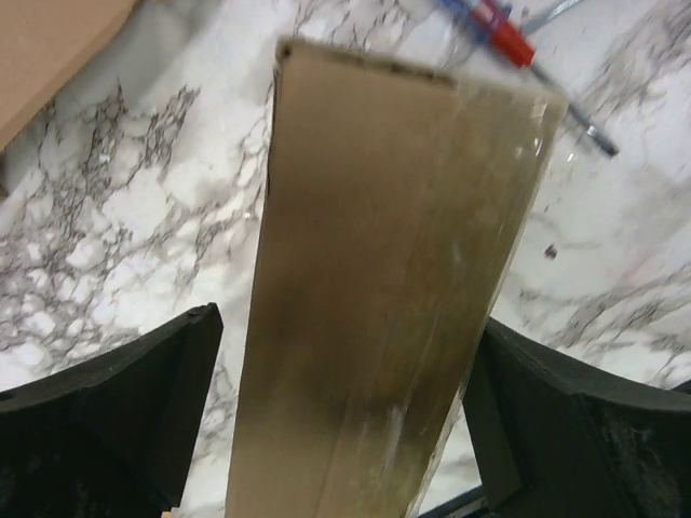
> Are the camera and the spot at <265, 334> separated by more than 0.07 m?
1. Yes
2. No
1.
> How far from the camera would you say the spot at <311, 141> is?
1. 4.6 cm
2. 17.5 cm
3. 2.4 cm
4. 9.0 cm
4.
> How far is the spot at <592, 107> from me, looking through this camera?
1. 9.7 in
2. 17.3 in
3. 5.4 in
1.
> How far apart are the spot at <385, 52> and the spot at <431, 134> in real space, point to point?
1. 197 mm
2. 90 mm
1.
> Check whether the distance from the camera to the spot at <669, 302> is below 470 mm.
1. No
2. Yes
2.
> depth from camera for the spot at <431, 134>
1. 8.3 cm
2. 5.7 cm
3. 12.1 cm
1.
